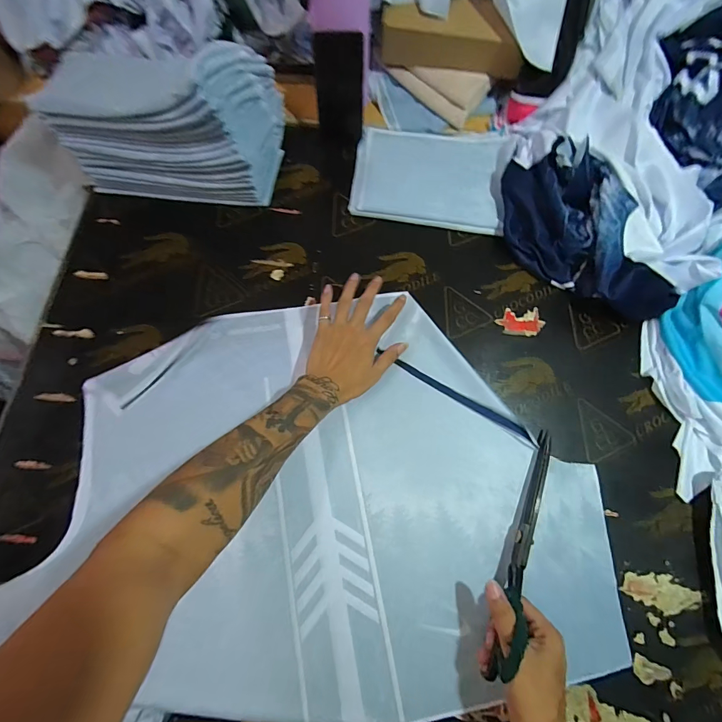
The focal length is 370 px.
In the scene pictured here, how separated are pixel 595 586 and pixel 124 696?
51.4cm

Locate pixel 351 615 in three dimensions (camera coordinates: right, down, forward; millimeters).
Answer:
(-11, 313, 451)

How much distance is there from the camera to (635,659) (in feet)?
1.449

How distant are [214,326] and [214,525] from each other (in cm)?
33.3

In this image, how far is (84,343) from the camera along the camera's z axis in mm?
554

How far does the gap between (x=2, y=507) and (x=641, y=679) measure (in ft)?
2.741

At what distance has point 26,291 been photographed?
0.671 meters

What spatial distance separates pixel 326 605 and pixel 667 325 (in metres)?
0.621

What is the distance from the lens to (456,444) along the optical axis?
0.512 m

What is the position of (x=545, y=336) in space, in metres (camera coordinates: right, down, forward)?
(0.286, -0.037, 0.569)

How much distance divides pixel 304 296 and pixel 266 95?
320 mm

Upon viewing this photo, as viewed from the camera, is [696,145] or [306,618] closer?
[306,618]

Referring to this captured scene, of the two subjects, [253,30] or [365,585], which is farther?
[253,30]

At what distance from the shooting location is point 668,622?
0.450 metres

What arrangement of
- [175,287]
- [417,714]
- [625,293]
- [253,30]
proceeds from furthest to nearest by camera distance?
[253,30]
[175,287]
[625,293]
[417,714]

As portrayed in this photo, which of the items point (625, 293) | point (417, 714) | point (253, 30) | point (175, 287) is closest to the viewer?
point (417, 714)

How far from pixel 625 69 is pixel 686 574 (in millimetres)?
727

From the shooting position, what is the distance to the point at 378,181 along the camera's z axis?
2.130 feet

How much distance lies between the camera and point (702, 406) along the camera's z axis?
508 millimetres

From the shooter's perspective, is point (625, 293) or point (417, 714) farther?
point (625, 293)

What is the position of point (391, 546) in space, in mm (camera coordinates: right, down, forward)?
(40, 241, 476)

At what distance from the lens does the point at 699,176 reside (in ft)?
1.871

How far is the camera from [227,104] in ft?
1.589
